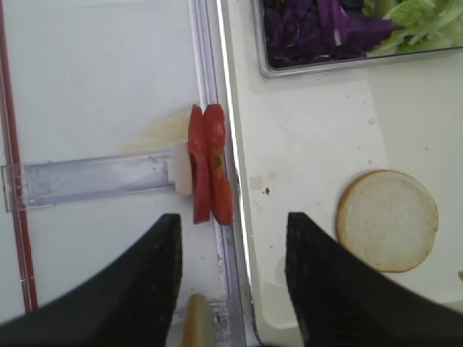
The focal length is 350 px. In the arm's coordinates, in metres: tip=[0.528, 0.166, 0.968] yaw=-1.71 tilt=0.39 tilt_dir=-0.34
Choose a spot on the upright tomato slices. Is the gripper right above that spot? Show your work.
Upright tomato slices: pixel (212, 165)
Going straight down, the gripper lands at: (217, 198)
Error right in the picture ≈ -0.003 m
Error up in the picture ≈ 0.024 m
Picture right, in the arm's axes = (cos(yaw), sin(yaw)) = (cos(-1.71), sin(-1.71)) = (-0.139, -0.990)
Picture up, in the arm's axes = (-sin(yaw), cos(yaw)) = (0.990, -0.139)
Move = error right × picture right + error up × picture up = -0.003 × (-0.139, -0.990) + 0.024 × (0.990, -0.139) = (0.024, 0.000) m
Goal = tip + move = (0.528, 0.166) + (0.024, 0.000) = (0.552, 0.166) m
Length of the move = √(0.024² + 0.000²) = 0.024 m
Lined up (within 0.02 m)? 0.024 ≥ 0.02, so no
